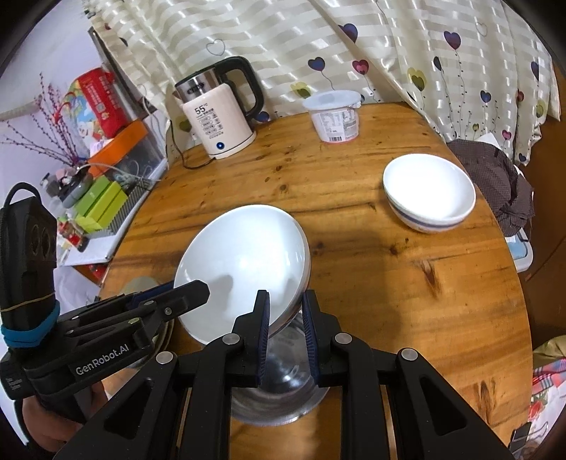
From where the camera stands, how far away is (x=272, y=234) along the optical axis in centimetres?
17.6

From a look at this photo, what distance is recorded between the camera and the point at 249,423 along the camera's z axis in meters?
0.131

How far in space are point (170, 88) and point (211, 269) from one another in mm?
651

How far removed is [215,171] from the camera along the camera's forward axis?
489 millimetres

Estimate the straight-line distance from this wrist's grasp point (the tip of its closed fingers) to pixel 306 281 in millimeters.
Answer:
18

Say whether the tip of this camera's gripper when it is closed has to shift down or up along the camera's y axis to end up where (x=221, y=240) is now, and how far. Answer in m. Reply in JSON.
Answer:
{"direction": "up", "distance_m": 0.036}

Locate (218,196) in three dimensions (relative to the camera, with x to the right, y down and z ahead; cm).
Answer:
(-12.8, -8.8, 41.4)

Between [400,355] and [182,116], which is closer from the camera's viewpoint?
[400,355]

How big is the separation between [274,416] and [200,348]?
0.449 ft

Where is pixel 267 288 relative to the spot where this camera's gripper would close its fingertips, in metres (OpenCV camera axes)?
(-0.014, 0.004, 0.049)

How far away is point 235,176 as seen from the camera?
43.9 cm

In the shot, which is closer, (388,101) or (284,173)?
(284,173)

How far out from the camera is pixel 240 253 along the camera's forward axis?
0.190 meters

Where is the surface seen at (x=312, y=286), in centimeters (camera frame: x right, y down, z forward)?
(3.4, 5.1, 23.8)

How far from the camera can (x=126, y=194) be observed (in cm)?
59.3

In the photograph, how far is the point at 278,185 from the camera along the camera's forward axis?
1.216ft

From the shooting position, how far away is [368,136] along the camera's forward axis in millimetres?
389

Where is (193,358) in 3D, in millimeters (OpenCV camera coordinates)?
(-34, 46, 70)

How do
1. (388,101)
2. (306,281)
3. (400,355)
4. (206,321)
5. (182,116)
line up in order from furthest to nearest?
(182,116) → (388,101) → (206,321) → (306,281) → (400,355)

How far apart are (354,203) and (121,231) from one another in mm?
642

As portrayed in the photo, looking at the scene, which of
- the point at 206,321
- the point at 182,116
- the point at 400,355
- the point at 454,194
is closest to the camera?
the point at 400,355

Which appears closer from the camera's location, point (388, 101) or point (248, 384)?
point (248, 384)

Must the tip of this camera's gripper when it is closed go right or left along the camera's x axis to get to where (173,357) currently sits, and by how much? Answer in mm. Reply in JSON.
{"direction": "left", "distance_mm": 42}

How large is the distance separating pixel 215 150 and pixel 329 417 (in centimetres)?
57.7

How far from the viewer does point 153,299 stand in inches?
4.63

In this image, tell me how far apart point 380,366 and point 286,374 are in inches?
5.98

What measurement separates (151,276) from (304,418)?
334mm
